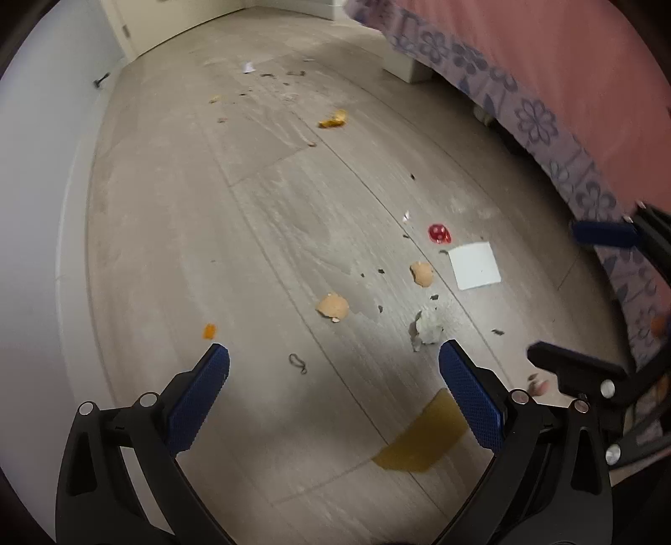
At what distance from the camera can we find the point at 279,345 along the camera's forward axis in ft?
0.935

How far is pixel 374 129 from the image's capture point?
1.313 ft

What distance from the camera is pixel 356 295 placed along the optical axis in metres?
0.303

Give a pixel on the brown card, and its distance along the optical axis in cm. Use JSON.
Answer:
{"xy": [422, 440], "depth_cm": 24.2}

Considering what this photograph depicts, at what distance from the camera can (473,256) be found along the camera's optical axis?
0.315 meters

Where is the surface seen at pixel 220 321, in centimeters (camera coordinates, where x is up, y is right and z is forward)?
(-6.0, -14.0, 29.4)

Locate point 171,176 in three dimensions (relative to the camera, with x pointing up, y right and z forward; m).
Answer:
(0.176, -0.296, 0.381)

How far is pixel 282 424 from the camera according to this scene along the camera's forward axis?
0.253 m

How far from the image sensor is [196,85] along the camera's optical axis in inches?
19.87

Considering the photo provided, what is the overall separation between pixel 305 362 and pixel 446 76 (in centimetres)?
55.3

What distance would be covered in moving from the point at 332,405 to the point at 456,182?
36.4cm

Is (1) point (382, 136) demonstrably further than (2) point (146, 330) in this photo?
Yes

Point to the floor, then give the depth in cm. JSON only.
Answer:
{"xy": [269, 201], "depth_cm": 35.1}

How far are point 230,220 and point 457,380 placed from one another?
34.1 cm

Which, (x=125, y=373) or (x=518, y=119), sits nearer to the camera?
(x=125, y=373)

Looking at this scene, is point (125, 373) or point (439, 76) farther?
point (439, 76)

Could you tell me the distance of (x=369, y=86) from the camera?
17.96 inches

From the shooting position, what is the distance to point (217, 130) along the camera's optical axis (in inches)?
16.40
